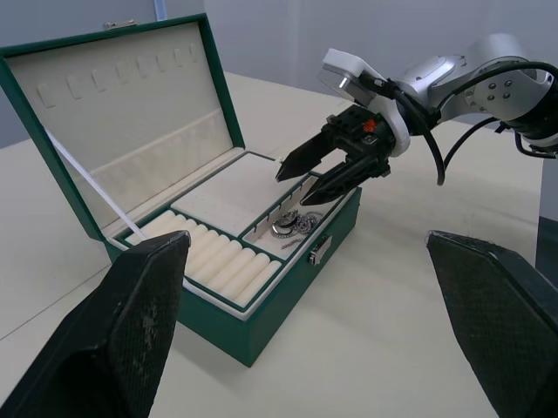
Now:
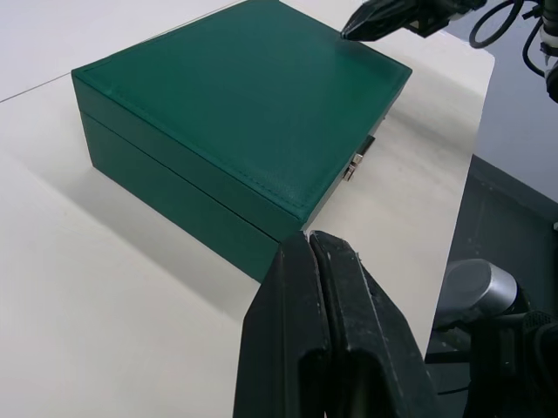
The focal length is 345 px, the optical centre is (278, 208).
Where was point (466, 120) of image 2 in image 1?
[469, 178]
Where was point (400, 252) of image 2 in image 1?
[404, 320]
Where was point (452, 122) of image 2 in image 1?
[453, 183]
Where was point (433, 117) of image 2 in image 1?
[432, 183]
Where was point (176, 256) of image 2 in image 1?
[185, 351]
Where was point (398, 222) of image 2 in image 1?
[398, 290]
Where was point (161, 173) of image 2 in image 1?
hidden
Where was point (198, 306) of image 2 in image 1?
[201, 394]
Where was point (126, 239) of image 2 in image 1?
hidden
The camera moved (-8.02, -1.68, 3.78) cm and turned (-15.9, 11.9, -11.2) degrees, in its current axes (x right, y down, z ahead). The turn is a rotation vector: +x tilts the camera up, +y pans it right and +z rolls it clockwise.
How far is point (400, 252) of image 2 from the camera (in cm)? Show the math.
In image 1: (404, 320)
Lens distortion: small
Corrected for the turn = (404, 320) rotated by (15.9, -11.9, 11.2) degrees = (310, 231)
Shift in x = 310 - 400 = -90 px
Pixels from centre = 310 - 278 = 32 px
Depth = (focal length * move right - pixels from centre * move ahead) / shift = (345 * (-8.02) - 32 * 3.78) / (-90) = (-2766.9 - 120.96) / (-90) = -2887.86 / (-90) = 32.1 cm
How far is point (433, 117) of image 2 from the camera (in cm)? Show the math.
In image 1: (432, 183)
Lens distortion: small
Corrected for the turn = (432, 183) rotated by (15.9, -11.9, 11.2) degrees = (368, 112)
Shift in x = 368 - 433 = -65 px
Pixels from centre = 368 - 278 = 90 px
Depth = (focal length * move right - pixels from centre * move ahead) / shift = (345 * (-8.02) - 90 * 3.78) / (-65) = (-2766.9 - 340.2) / (-65) = -3107.1 / (-65) = 47.8 cm
